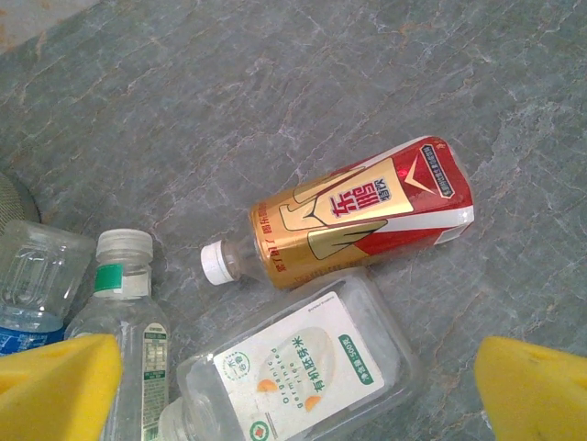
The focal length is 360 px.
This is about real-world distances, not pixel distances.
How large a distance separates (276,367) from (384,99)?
23.8 centimetres

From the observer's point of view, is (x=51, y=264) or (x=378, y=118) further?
(x=378, y=118)

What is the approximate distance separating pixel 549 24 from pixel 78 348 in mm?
409

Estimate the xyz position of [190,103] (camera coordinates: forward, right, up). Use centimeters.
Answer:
(35.7, -10.7, 11.4)

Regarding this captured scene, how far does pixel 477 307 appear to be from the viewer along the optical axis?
9.89 inches

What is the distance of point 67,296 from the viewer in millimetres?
281

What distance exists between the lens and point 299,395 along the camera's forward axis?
207mm

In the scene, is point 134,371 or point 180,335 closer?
point 134,371

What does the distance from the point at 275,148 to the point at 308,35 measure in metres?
0.13

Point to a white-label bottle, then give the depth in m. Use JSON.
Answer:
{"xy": [293, 367], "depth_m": 0.212}

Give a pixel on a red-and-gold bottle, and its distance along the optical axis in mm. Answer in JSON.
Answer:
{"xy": [367, 211], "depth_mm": 220}

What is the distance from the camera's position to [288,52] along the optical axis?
0.35 metres

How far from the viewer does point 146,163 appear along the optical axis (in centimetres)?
34.3

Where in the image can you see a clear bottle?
[128,340]

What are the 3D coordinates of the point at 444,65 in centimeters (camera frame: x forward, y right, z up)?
(31.8, 13.2, 13.5)

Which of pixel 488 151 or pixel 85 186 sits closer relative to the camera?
pixel 488 151

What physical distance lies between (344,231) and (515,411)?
14.8 cm

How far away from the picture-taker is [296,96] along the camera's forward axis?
1.103ft

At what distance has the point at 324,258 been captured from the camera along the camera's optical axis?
22.8 centimetres

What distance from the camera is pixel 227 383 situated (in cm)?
21.5
